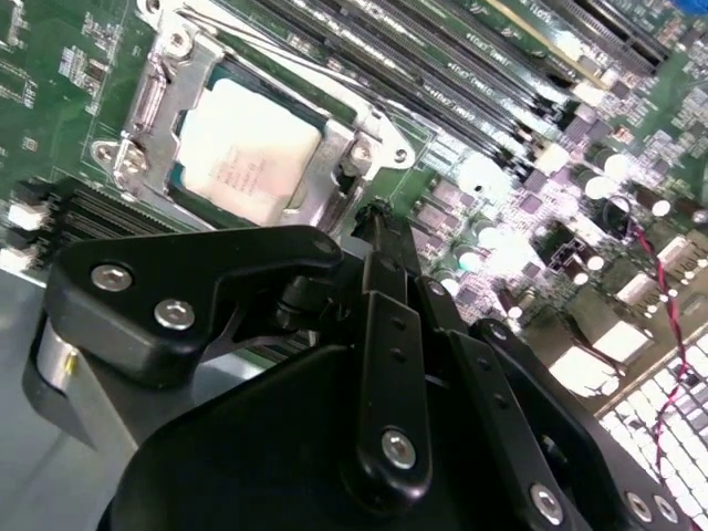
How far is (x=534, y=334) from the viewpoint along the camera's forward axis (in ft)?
0.624

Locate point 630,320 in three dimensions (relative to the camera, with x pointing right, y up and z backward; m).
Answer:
(0.105, -0.022, -0.164)

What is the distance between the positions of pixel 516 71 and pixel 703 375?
119 millimetres

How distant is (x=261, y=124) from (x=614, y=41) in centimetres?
11.7

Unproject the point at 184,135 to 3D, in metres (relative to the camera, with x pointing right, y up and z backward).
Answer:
(-0.059, 0.044, -0.152)

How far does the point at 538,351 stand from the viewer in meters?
0.182

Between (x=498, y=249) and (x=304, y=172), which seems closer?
(x=304, y=172)

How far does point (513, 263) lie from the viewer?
18.2 cm

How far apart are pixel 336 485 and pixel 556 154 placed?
0.125 m

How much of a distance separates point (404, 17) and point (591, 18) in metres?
0.058

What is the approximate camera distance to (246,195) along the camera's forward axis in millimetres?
161

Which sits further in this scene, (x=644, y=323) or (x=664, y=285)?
(x=644, y=323)

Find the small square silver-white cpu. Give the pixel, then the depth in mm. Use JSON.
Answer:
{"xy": [248, 149], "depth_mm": 154}

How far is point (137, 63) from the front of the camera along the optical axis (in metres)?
0.148

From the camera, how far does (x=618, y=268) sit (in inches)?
6.90

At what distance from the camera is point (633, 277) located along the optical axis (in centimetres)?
16.8

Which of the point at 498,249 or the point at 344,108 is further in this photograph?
the point at 498,249

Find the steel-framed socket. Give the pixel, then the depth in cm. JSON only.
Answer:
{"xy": [351, 154], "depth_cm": 15.7}

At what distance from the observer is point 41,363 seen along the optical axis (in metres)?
0.078
